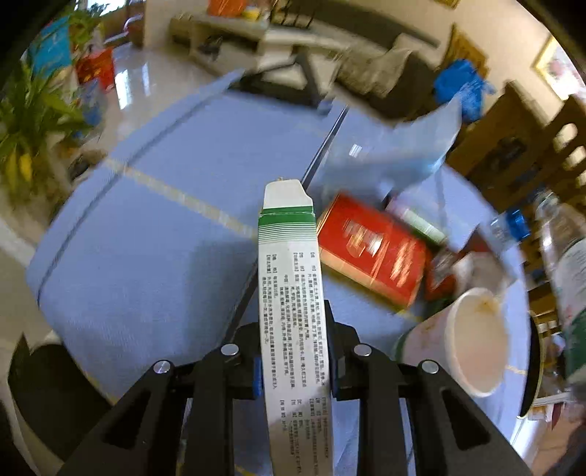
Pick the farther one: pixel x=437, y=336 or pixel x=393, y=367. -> Pixel x=437, y=336.
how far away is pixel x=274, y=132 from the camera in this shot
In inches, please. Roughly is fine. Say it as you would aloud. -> Nine inches.
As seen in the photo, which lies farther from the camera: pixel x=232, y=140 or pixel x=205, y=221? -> Pixel x=232, y=140.
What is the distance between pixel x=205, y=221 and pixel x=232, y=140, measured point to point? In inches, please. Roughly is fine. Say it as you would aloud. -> Four inches.
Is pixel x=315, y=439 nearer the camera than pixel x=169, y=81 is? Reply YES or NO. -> YES.
